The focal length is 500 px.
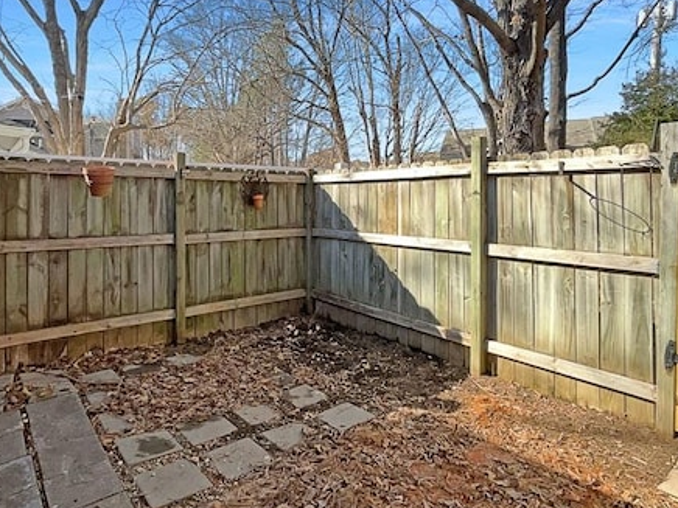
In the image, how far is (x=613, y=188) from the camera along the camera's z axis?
10.9ft

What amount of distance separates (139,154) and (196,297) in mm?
13096

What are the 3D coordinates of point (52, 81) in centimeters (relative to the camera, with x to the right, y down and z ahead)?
(-538, -322, 932)

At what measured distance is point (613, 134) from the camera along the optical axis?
10.1 m

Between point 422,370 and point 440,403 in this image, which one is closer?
point 440,403

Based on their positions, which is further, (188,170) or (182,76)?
(182,76)

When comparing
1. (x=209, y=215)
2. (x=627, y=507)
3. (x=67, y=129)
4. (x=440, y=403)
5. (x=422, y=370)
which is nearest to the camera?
(x=627, y=507)

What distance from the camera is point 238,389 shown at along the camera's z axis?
380 cm

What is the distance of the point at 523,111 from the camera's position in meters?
4.73

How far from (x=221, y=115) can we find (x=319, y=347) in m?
8.70

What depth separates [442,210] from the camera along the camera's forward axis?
174 inches

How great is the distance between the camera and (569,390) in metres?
3.60

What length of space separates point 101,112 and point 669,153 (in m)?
12.7

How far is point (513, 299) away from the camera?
12.9 feet

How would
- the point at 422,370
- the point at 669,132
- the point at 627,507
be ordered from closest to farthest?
1. the point at 627,507
2. the point at 669,132
3. the point at 422,370

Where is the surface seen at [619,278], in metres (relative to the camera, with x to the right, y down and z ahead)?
(1.79, 0.17, 3.32)

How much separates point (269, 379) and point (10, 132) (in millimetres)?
7618

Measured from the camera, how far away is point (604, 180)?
11.0 ft

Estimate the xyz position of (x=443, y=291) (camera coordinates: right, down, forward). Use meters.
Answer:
(0.91, 0.33, 4.44)

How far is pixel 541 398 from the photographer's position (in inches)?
145

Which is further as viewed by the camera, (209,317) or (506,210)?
(209,317)

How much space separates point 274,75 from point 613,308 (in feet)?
26.7

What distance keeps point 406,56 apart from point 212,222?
6222 millimetres
